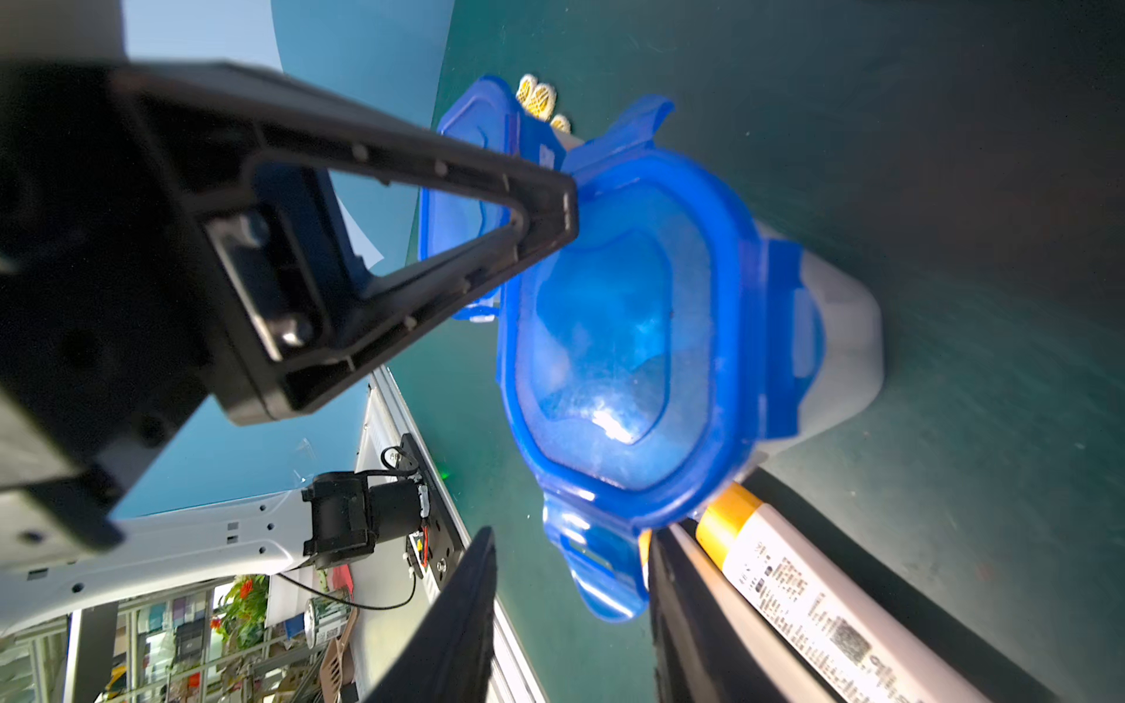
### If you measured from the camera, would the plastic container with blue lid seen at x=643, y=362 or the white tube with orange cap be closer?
The plastic container with blue lid

